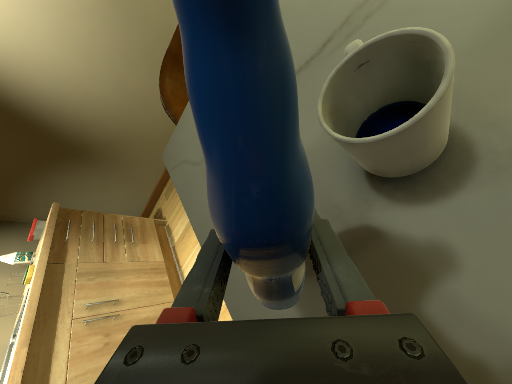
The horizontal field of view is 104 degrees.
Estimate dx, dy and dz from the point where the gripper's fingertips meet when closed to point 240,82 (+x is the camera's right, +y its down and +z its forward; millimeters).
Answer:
(-14, -42, -119)

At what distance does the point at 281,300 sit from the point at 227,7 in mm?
159

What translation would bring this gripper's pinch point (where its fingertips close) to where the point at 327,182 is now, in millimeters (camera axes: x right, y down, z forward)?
(76, -27, 76)

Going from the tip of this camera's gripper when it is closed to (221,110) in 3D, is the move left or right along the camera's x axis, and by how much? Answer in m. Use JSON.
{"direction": "left", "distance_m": 0.019}

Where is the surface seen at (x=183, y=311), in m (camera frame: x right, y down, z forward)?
(-0.026, 0.042, 0.071)

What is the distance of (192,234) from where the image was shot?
5.893ft

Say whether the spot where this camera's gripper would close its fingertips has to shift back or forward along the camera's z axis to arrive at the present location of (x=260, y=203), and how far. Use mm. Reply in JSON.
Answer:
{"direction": "back", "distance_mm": 103}

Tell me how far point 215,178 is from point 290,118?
29mm

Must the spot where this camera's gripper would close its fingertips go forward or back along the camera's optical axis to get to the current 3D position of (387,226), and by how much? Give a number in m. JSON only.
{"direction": "forward", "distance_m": 0.025}

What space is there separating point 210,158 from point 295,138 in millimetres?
27

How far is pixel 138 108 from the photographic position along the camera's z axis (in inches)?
72.92

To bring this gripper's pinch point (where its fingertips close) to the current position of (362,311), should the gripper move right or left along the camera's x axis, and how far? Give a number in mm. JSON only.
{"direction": "right", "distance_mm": 23}

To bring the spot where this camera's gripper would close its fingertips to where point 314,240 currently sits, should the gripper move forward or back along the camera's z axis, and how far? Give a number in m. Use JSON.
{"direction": "back", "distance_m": 0.061}

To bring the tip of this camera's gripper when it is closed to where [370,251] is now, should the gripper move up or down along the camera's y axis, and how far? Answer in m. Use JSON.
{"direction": "down", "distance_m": 0.043}

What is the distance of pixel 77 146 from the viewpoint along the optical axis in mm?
1784

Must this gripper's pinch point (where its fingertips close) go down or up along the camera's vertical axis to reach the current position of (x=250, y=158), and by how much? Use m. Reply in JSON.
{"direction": "up", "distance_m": 0.025}

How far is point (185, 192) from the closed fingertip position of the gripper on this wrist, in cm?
36.1

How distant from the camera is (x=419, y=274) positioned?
170mm

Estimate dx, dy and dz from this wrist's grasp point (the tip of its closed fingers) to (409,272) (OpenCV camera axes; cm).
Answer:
(12.3, 5.4, 0.7)

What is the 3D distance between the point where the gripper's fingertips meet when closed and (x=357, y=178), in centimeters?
11.9
